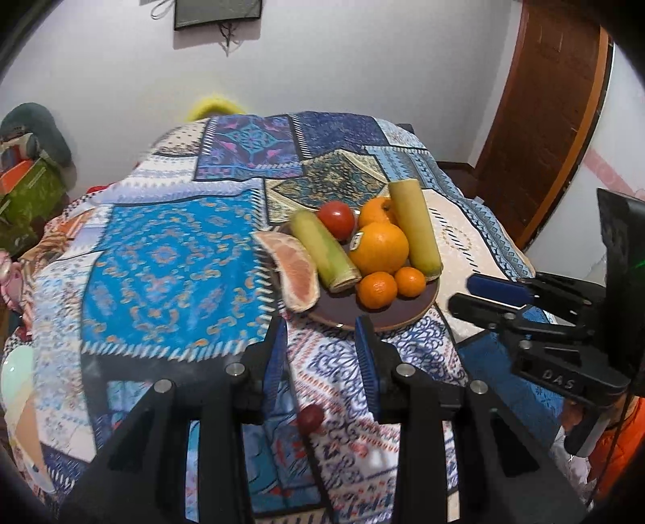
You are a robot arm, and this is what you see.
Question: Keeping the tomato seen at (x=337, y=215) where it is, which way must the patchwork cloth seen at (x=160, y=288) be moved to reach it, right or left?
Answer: right

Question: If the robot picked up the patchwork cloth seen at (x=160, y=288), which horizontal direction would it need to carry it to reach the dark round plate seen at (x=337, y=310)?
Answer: right

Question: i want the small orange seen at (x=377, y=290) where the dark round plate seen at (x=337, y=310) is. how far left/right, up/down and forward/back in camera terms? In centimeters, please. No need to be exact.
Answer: left: 4, down: 2 and forward: 1

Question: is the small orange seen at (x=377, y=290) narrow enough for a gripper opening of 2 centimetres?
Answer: no

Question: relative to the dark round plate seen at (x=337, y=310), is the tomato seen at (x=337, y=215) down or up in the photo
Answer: up

